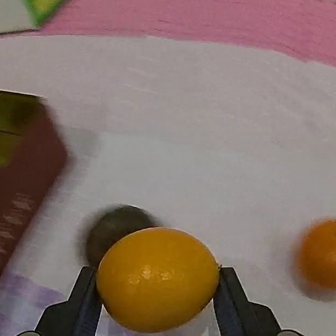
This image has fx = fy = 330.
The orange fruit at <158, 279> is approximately 37 millimetres in width.
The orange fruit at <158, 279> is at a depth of 93 millimetres.
